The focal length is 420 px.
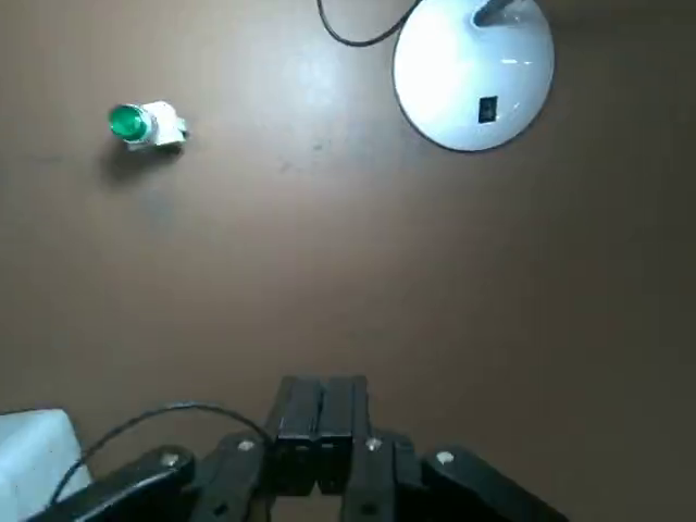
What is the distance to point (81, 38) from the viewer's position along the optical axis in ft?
1.13

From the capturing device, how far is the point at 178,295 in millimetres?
402

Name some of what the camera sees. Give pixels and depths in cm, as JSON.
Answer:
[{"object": "green button", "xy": [133, 123], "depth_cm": 29.0}, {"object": "small dark switch", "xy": [487, 109], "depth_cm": 35.0}]

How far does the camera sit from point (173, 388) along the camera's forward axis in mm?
424

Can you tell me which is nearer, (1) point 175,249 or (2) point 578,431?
(1) point 175,249

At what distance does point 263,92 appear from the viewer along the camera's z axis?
0.36 metres

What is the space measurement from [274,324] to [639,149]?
38.7 centimetres

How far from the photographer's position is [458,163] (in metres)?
0.39

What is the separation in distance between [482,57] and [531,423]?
375 millimetres

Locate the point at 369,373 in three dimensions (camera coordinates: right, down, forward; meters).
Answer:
(0.018, 0.111, 0.433)

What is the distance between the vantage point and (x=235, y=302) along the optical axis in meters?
0.41

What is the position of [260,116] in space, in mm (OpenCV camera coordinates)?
(-80, -131, 369)

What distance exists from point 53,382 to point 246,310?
0.21 m

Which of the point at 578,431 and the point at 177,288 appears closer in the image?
the point at 177,288

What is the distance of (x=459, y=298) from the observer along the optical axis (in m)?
0.42

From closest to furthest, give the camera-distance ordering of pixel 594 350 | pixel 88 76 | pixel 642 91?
1. pixel 88 76
2. pixel 642 91
3. pixel 594 350

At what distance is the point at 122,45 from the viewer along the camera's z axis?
349mm

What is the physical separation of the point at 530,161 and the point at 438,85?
0.11m
